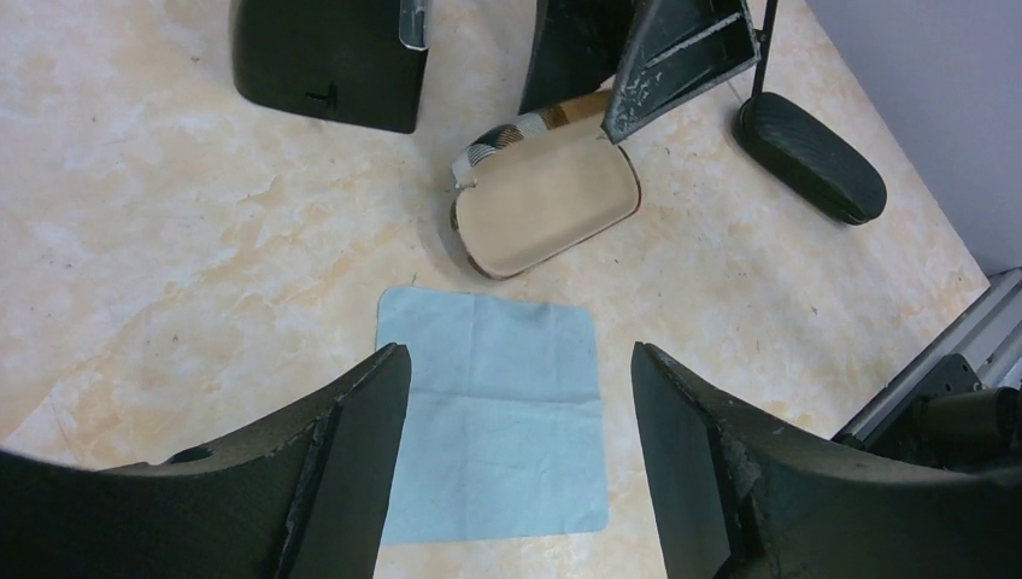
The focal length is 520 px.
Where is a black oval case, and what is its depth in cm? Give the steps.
Location: (810, 142)
Edge pixels: (743, 106), (880, 214)
Size in the image = √((880 − 743)² + (214 − 106)²) = 174 px
Real size ≈ 16.2 cm
Distance = focal length × real size ÷ size in the image = 520 × 16.2 ÷ 174 = 48.4 cm
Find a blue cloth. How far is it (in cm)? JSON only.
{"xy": [494, 410], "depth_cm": 29.7}
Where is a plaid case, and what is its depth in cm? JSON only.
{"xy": [548, 203], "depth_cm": 35.3}
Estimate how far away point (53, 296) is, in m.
0.234
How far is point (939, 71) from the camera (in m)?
0.578
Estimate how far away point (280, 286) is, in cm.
27.4
